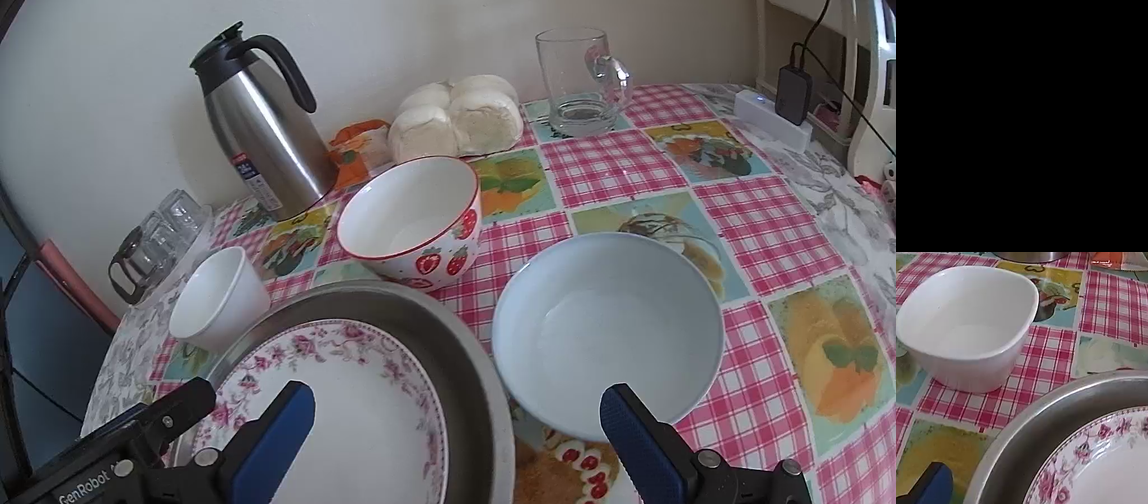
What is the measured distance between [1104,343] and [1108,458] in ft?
0.460

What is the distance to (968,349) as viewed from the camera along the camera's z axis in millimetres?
275

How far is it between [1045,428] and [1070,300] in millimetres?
200

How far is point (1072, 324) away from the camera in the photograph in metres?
0.299

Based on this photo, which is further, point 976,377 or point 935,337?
point 935,337

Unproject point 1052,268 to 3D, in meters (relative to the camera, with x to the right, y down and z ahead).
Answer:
(0.038, -0.147, 0.368)

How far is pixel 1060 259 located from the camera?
0.384m

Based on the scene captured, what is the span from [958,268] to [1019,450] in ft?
0.599

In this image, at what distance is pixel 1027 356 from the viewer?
0.896 feet

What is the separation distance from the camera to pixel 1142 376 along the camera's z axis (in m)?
0.192

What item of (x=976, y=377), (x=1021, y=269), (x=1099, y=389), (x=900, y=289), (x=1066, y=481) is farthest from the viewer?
(x=1021, y=269)

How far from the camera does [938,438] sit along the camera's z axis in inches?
8.71

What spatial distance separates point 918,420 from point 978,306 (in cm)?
12.2

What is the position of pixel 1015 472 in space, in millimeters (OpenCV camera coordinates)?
(-4, 51, 151)

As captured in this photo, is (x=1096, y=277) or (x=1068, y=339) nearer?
(x=1068, y=339)

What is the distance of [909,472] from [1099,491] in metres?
0.141

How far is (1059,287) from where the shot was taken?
0.338 meters

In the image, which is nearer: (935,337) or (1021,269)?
(935,337)

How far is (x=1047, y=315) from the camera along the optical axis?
30.7cm

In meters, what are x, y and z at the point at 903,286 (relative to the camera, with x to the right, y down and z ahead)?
(-0.155, -0.117, 0.340)

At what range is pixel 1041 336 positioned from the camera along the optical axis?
28.8 cm

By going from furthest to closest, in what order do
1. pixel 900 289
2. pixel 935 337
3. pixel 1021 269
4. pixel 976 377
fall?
pixel 1021 269 > pixel 900 289 > pixel 935 337 > pixel 976 377

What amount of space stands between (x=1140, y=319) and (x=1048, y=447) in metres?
0.215
